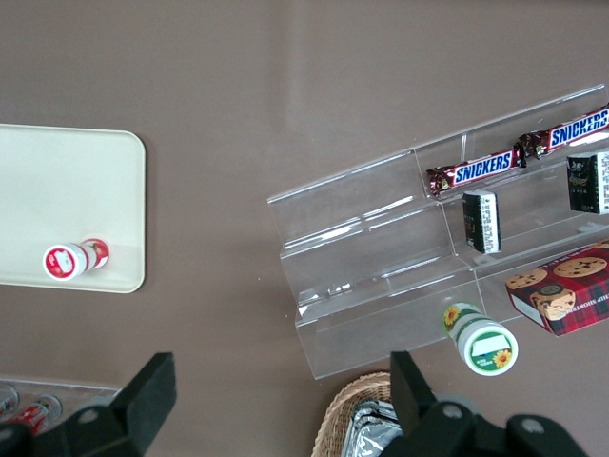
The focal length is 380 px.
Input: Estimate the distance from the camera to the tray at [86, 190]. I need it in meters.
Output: 0.604 m
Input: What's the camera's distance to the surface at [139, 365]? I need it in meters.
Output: 0.642 m
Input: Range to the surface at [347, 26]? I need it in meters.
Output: 0.548 m
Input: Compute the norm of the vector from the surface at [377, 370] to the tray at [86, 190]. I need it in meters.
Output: 0.554 m
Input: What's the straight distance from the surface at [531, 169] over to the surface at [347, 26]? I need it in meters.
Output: 0.326 m
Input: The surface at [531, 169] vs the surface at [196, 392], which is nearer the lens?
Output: the surface at [531, 169]
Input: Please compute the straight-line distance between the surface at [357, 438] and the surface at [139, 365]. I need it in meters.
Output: 0.376 m
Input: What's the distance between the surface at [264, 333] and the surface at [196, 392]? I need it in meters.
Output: 0.159 m
